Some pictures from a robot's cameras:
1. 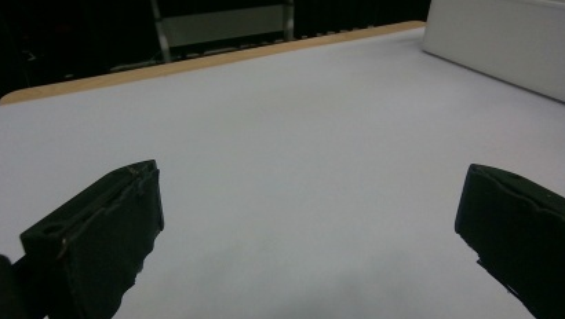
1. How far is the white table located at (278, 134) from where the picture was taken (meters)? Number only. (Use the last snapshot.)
0.288
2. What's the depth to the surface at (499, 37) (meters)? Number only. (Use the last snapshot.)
0.371
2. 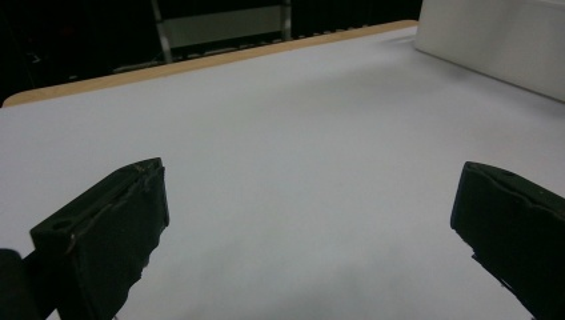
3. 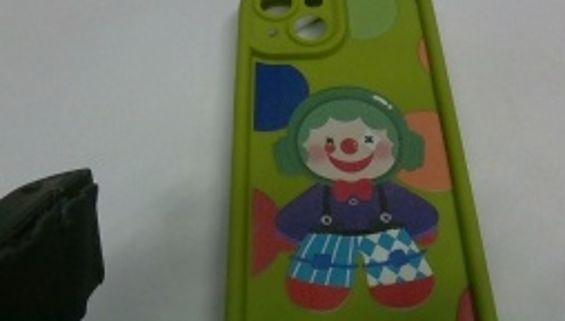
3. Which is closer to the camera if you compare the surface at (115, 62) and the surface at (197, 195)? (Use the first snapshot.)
surface at (197, 195)
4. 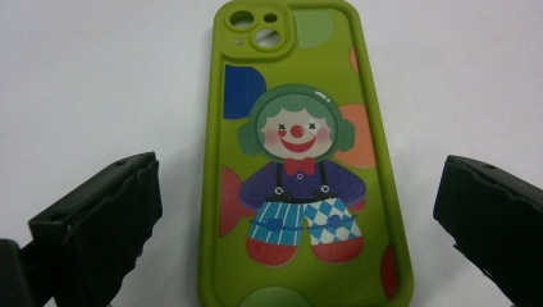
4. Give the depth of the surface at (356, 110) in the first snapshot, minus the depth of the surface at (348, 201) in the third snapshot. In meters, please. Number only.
0.175
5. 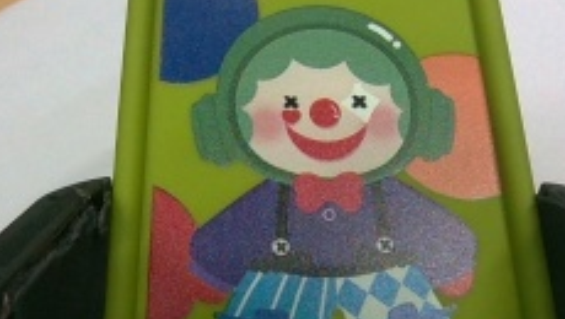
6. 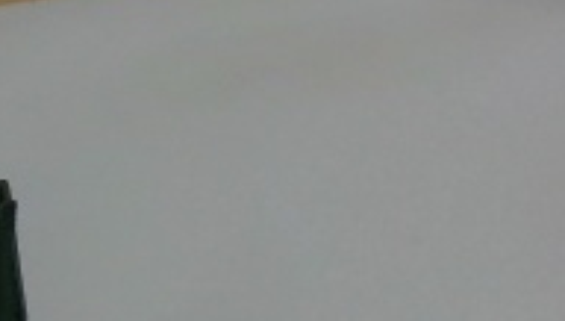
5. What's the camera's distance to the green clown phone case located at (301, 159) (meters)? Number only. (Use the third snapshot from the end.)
0.114
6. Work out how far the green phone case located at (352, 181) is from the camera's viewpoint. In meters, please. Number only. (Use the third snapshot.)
0.153
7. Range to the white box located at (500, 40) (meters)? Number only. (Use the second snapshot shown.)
0.358
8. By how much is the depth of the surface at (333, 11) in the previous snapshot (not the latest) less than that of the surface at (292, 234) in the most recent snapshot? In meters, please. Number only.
0.133
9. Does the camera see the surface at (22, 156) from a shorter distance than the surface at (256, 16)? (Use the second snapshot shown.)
yes
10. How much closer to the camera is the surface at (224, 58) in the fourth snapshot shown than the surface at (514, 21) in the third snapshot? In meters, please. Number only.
0.061
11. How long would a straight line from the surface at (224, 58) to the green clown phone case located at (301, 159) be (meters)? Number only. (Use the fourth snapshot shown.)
0.063
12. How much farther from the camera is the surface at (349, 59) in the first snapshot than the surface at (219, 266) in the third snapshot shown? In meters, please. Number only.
0.289
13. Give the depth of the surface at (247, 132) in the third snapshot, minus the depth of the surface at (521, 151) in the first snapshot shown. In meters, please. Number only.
-0.105
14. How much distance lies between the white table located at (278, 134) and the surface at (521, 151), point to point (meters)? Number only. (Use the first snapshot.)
0.221
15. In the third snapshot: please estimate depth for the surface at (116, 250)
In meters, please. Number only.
0.158
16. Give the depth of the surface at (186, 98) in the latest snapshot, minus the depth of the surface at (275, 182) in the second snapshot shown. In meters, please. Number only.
0.076
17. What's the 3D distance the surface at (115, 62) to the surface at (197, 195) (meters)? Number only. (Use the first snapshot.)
1.705
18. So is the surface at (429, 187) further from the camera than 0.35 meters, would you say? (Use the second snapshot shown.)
no
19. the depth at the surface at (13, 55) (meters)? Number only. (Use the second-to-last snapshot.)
0.302
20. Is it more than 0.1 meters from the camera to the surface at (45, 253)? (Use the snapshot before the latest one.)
no
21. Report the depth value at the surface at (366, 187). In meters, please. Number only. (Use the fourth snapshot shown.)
0.109
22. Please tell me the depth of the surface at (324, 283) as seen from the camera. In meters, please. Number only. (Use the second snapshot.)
0.167
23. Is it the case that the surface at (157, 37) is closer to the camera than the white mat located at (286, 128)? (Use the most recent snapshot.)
no
